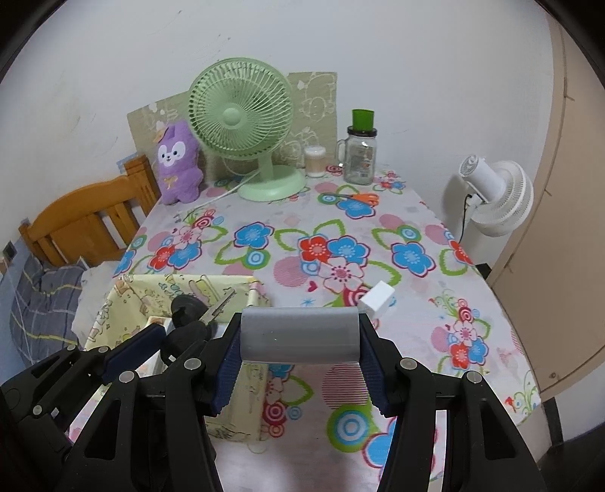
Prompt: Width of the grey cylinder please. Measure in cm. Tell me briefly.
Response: Roughly 2.6 centimeters.

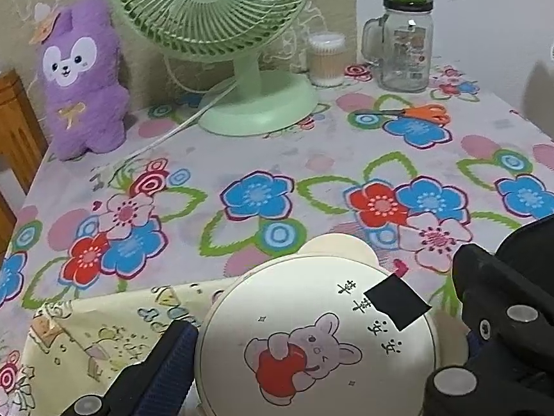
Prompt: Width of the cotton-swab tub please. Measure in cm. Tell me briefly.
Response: Roughly 6.4 centimeters.

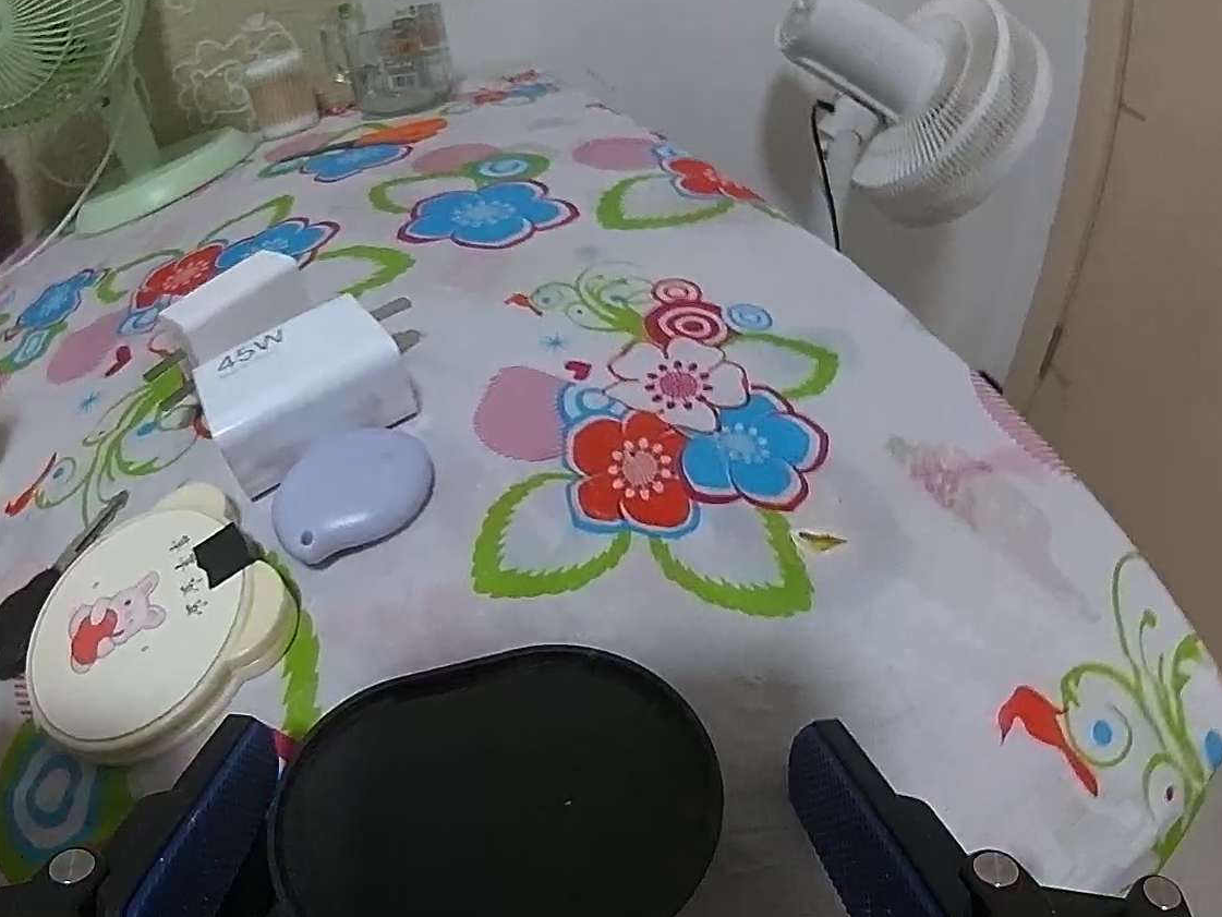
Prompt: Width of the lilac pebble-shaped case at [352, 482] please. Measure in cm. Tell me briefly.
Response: Roughly 4.3 centimeters.

